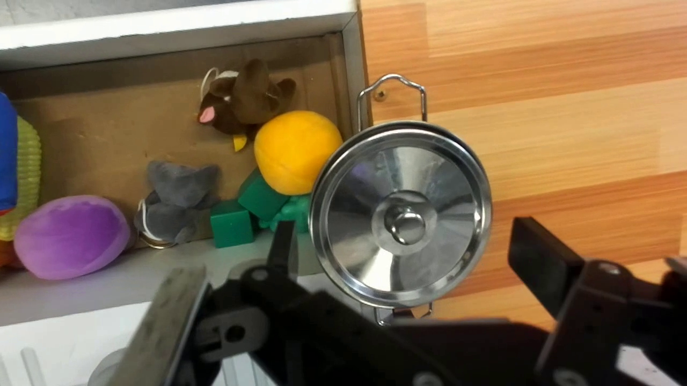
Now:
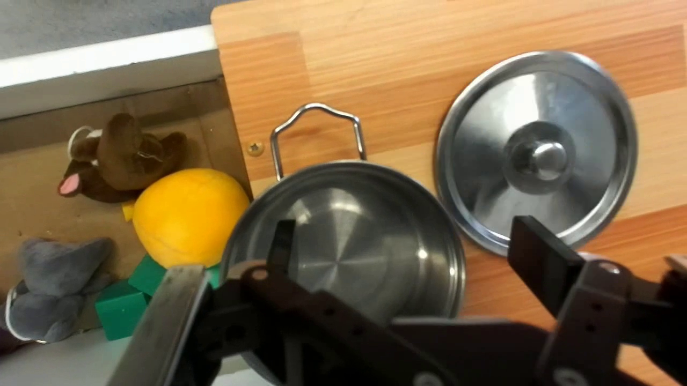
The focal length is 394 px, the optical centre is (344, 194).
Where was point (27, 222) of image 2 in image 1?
[154, 146]
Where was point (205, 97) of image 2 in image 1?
[310, 50]
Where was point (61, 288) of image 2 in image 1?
[187, 201]
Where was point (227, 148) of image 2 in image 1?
[324, 95]
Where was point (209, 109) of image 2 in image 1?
[312, 61]
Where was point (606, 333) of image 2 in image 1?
on the gripper
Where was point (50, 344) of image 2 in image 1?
[169, 247]
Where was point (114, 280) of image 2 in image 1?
[220, 200]
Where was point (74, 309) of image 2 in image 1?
[195, 219]
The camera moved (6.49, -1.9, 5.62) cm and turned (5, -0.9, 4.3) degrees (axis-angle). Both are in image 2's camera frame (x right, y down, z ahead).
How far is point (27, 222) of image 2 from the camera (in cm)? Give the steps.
Match in image 1: (154, 146)
Lens distortion: small
Without the rotation = (154, 146) rotated by (-5, 0.9, -4.3) degrees = (161, 195)
Parallax in x = 161 - 27 = 134 px
Pixels from centre = 161 - 344 = -183 px
Depth = (focal length * move right - pixels from centre * move ahead) / parallax = (394 * 6.49 - (-183) * 5.62) / 134 = (2557.06 - (-1028.46)) / 134 = 3585.52 / 134 = 26.8 cm
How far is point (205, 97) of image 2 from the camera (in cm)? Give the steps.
Match in image 1: (310, 50)
Lens distortion: small
Without the rotation = (310, 50) rotated by (-5, 0.9, -4.3) degrees = (308, 91)
Parallax in x = 308 - 205 = 103 px
Pixels from centre = 308 - 344 = -36 px
Depth = (focal length * move right - pixels from centre * move ahead) / parallax = (394 * 6.49 - (-36) * 5.62) / 103 = (2557.06 - (-202.32)) / 103 = 2759.38 / 103 = 26.8 cm
